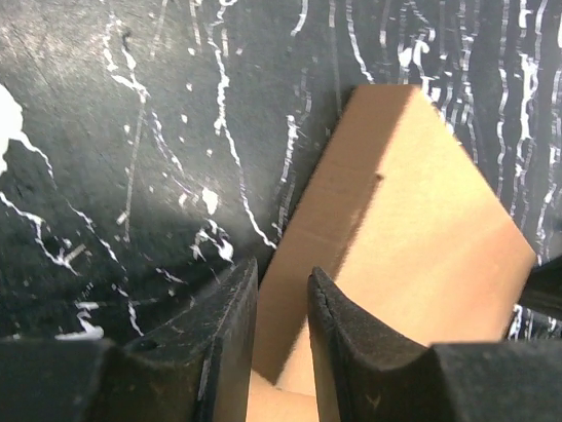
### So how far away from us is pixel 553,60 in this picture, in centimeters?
30.7 centimeters

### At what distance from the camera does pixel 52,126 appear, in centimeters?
11.4 centimeters

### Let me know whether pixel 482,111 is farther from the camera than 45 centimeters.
no

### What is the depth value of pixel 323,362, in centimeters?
9.0 centimeters

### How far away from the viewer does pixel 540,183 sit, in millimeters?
345 millimeters

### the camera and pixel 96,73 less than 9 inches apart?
yes

